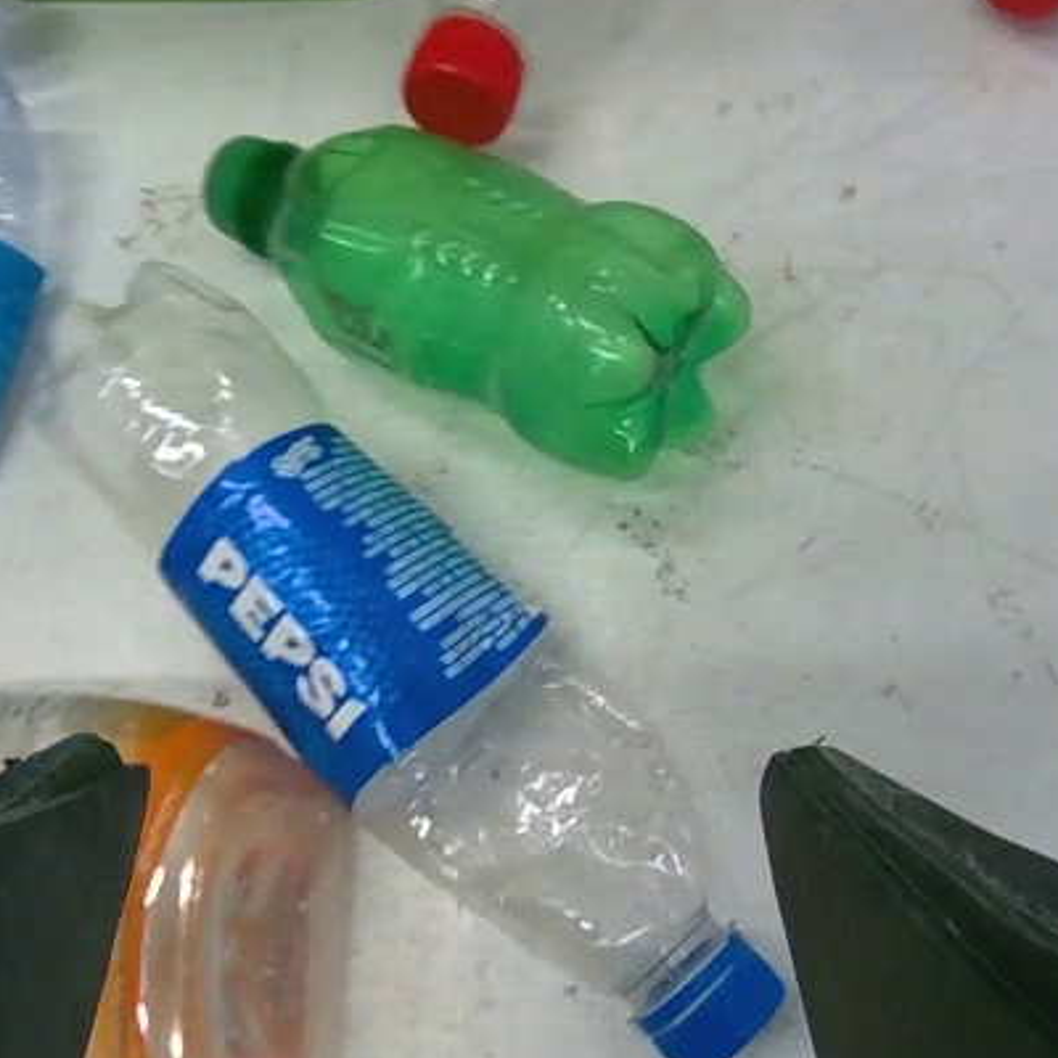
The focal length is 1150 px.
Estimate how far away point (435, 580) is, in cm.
26.2
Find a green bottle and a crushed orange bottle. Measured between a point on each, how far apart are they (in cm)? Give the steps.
Green bottle: pixel (495, 279), depth ≈ 25.7 cm
Crushed orange bottle: pixel (204, 966), depth ≈ 23.5 cm
Gap in the image plane ≈ 15.9 cm
Depth gap = 25.7 - 23.5 = 2.2 cm
Distance = √(gap in the image plane² + depth gap²) = √(15.9² + 2.2²) = 16.1 cm
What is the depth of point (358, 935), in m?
0.28
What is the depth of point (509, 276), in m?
0.26
